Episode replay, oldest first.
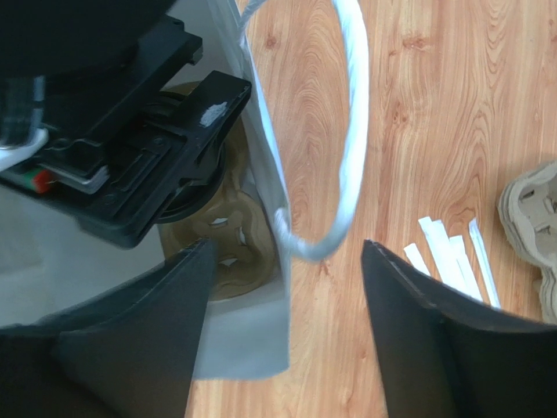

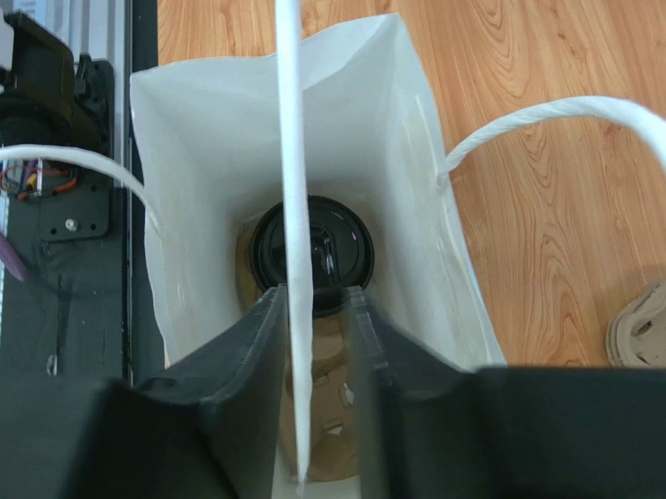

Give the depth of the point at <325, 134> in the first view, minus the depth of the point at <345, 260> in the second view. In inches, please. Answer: 4.8 in.
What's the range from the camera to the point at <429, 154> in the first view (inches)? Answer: About 17.1 in.
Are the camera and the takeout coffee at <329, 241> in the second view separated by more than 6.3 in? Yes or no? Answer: Yes.
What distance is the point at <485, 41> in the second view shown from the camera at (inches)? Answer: About 19.1 in.
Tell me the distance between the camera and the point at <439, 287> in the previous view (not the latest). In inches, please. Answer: About 3.7 in.
